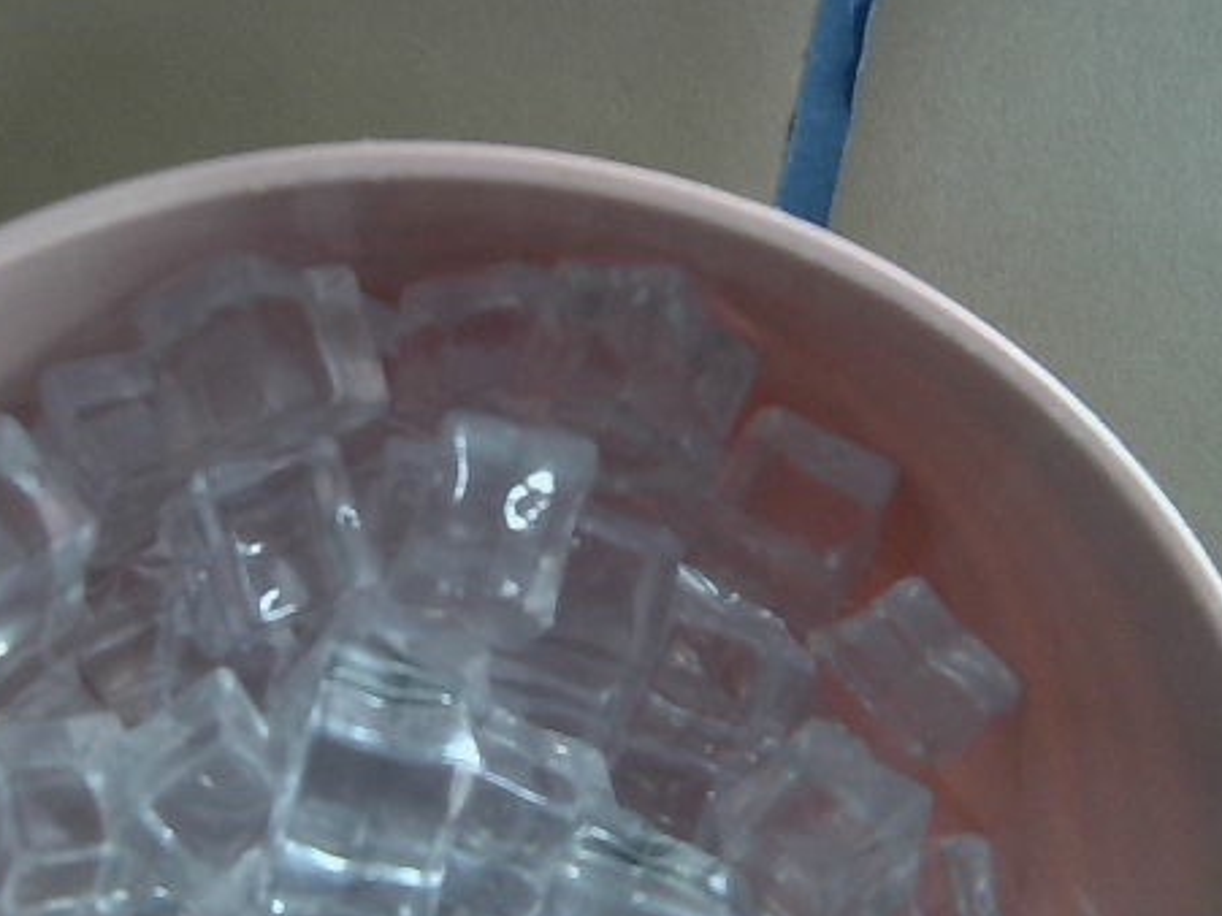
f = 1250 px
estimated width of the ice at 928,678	2.3 centimetres.
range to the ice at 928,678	18.2 centimetres.
